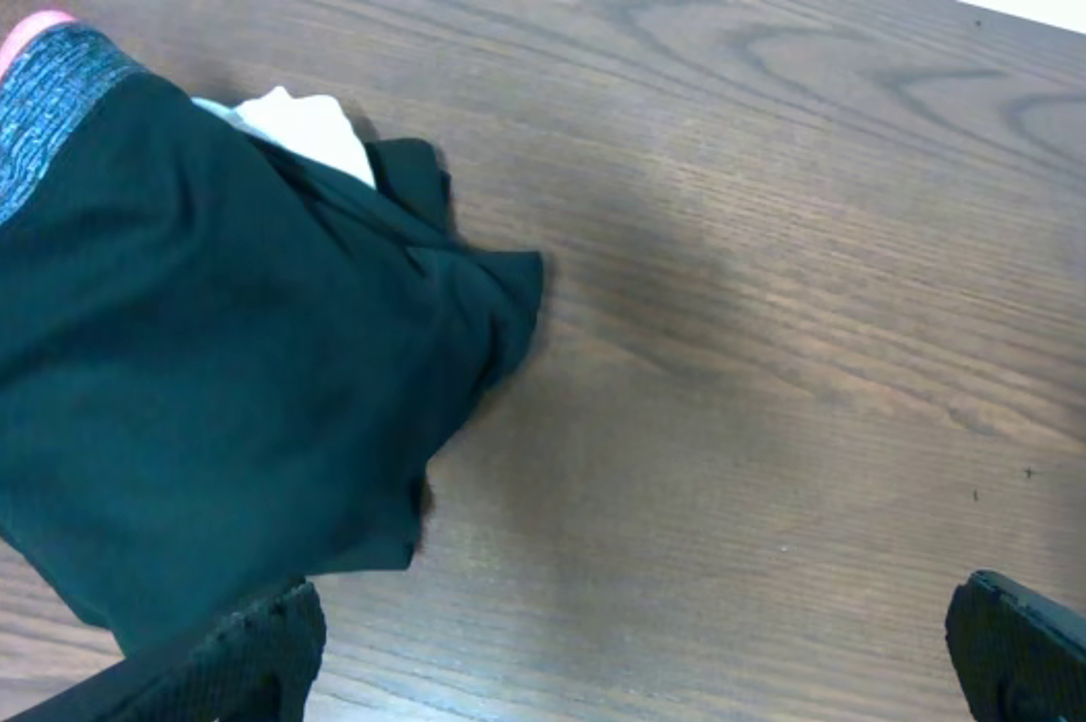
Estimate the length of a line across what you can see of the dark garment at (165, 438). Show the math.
Physical size ≈ 19.5 cm
Edge pixels: (71, 608), (317, 166)
Size in the image = √((317 - 71)² + (608 - 166)²) = 506 px
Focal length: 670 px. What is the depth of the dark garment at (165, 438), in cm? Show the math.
Depth = focal length · physical size / size in the image = 670 · 19.5 / 506 = 25.8 cm
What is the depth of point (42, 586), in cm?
28.2
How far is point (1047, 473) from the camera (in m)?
0.377
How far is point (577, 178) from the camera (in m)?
0.398
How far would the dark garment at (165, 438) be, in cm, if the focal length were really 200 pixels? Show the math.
Depth = focal length · physical size / size in the image = 200 · 19.5 / 506 = 7.7 cm
